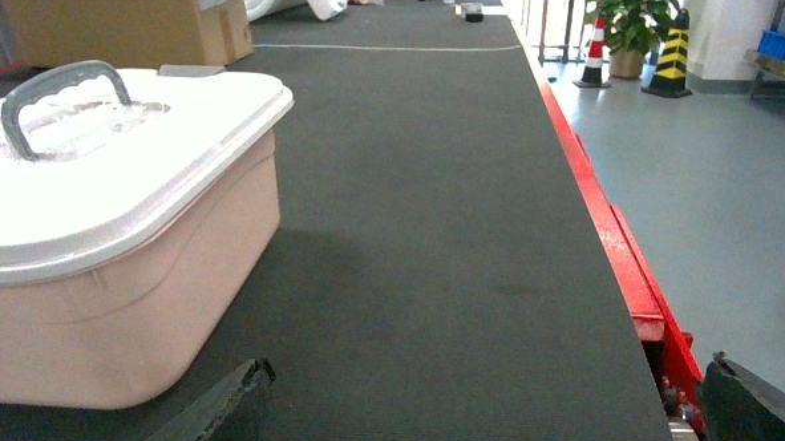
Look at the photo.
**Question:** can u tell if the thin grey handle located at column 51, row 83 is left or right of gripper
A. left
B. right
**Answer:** A

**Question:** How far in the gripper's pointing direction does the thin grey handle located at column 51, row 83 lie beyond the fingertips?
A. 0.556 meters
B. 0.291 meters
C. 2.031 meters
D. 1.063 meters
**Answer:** B

